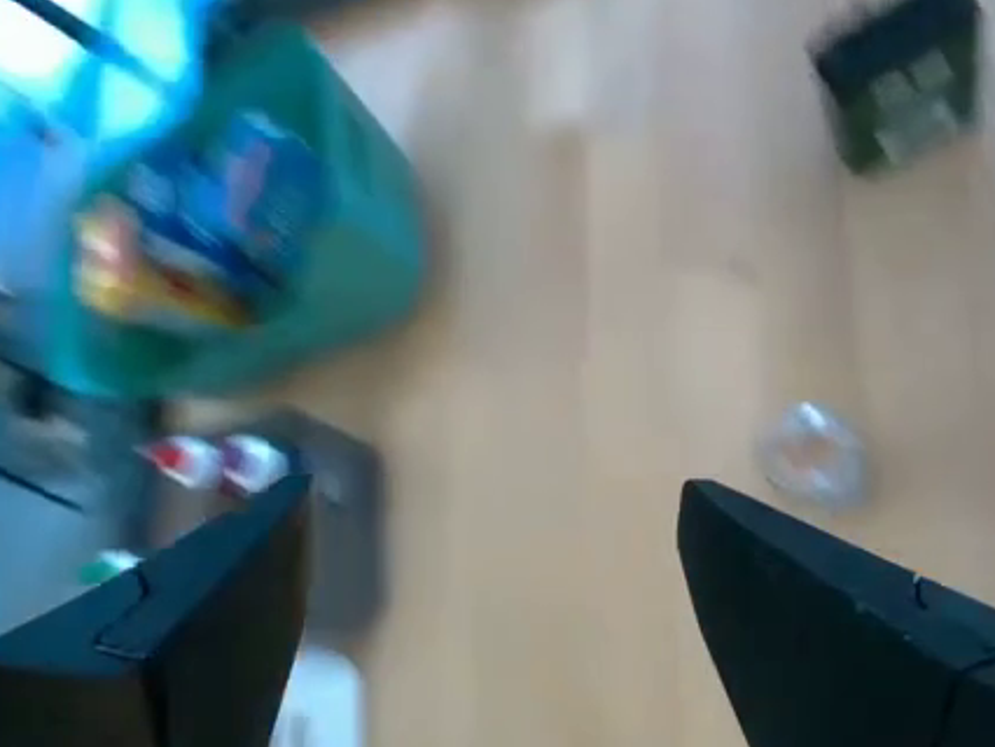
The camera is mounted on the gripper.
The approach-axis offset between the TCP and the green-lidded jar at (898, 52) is 24.2 cm.
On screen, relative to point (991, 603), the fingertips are higher.
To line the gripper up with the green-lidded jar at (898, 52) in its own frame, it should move 18.5 cm to the right and 7.7 cm up.
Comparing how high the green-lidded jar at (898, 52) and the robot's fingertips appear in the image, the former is higher.
